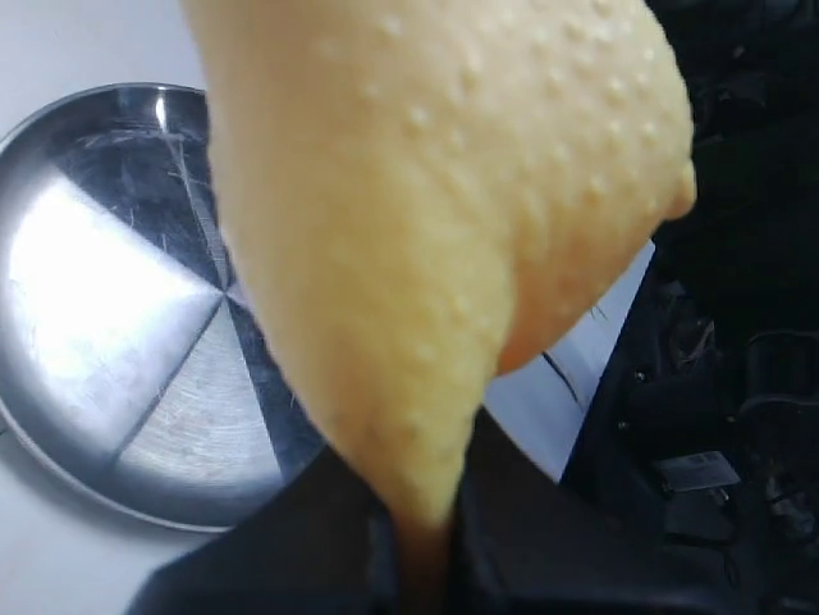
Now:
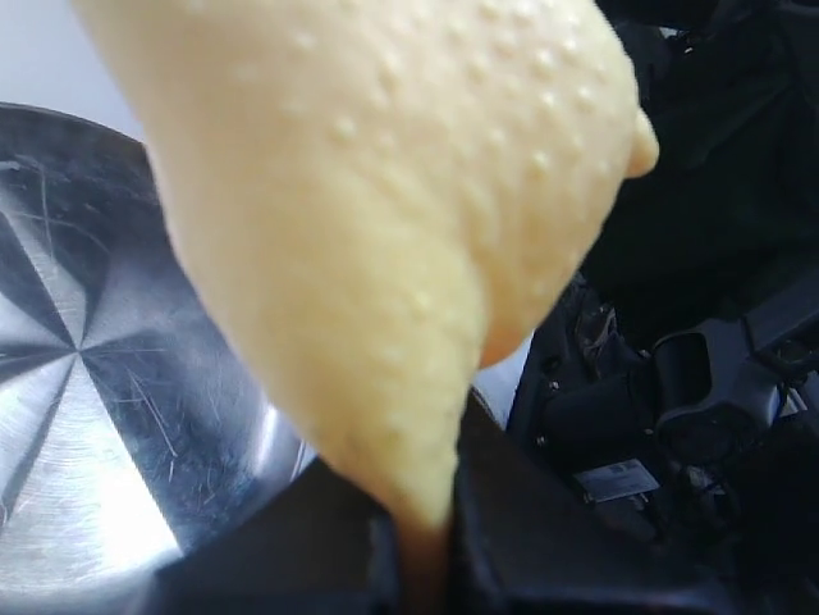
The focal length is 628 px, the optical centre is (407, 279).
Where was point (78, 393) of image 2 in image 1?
[221, 327]
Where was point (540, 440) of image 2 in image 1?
[621, 425]
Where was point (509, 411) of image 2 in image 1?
[593, 397]
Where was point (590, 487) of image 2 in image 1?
[669, 476]
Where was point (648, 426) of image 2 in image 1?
[730, 413]
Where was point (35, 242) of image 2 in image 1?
[199, 201]
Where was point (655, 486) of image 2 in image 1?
[736, 480]
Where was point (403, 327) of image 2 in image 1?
moved
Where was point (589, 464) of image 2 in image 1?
[669, 452]
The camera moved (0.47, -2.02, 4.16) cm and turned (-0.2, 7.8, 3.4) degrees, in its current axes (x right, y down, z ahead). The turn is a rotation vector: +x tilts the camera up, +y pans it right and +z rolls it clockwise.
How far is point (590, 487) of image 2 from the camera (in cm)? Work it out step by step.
In image 1: (669, 476)
Lens distortion: small
With the camera's turn undone = (669, 476) rotated by (0.2, -7.8, -3.4) degrees = (584, 452)
Parallax in y = 452 − 487 = -35 px
Pixels from centre = 452 − 279 = 173 px
Depth = (focal length × move down − pixels from centre × move ahead) ÷ parallax = (628 × (-2.02) − 173 × 4.16) ÷ (-35) = (-1268.56 − 719.68) ÷ (-35) = -1988.24 ÷ (-35) = 56.8 cm
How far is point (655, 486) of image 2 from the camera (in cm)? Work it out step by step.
In image 1: (736, 480)
Lens distortion: small
With the camera's turn undone = (736, 480) rotated by (0.2, -7.8, -3.4) degrees = (644, 450)
Parallax in y = 450 − 486 = -36 px
Pixels from centre = 450 − 279 = 171 px
Depth = (focal length × move down − pixels from centre × move ahead) ÷ parallax = (628 × (-2.02) − 171 × 4.16) ÷ (-36) = (-1268.56 − 711.36) ÷ (-36) = -1979.92 ÷ (-36) = 55.0 cm
